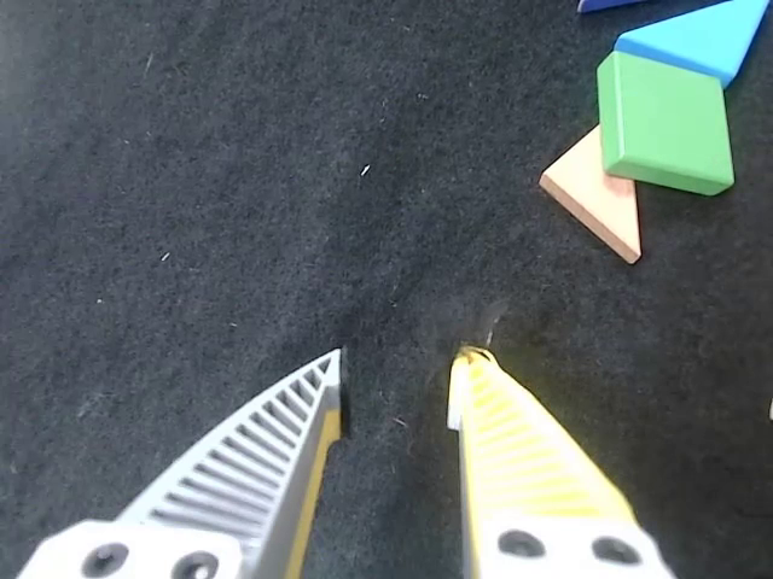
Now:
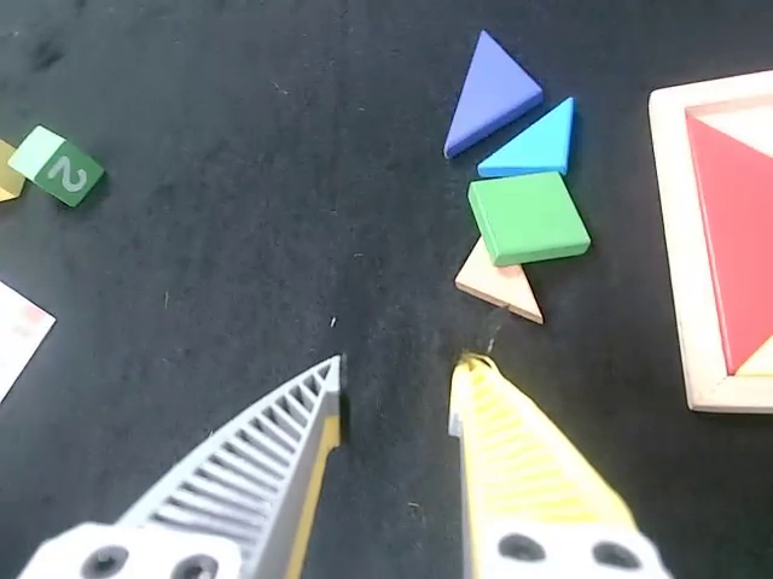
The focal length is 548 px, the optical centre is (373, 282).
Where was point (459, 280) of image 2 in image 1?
[548, 174]
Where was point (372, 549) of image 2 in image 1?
[338, 459]
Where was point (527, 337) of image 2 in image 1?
[608, 277]
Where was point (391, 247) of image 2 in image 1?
[467, 103]
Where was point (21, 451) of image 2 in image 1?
out of view
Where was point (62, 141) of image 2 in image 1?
out of view
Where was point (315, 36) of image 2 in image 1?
out of view
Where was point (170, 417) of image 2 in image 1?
[114, 223]
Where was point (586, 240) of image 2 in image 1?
[727, 180]
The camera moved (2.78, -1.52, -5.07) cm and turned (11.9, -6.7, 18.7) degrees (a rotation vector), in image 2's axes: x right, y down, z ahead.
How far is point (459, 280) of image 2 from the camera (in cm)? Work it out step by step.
Match in image 1: (548, 174)
Lens distortion: small
Without the rotation = (548, 174) rotated by (-11.9, 6.7, -18.7) degrees = (587, 224)
Parallax in x = 587 − 459 = 128 px
Pixels from centre = 587 − 373 = 214 px
Depth = (focal length × move right − pixels from centre × move ahead) / parallax = (548 × 2.78 − 214 × (-5.07)) / 128 = (1523.44 − (-1084.98)) / 128 = 2608.42 / 128 = 20.4 cm
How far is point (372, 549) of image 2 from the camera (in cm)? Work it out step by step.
Match in image 1: (338, 459)
Lens distortion: small
Without the rotation = (338, 459) rotated by (-11.9, 6.7, -18.7) degrees = (485, 587)
Parallax in x = 485 − 372 = 113 px
Pixels from centre = 485 − 373 = 112 px
Depth = (focal length × move right − pixels from centre × move ahead) / parallax = (548 × 2.78 − 112 × (-5.07)) / 113 = (1523.44 − (-567.84)) / 113 = 2091.28 / 113 = 18.5 cm
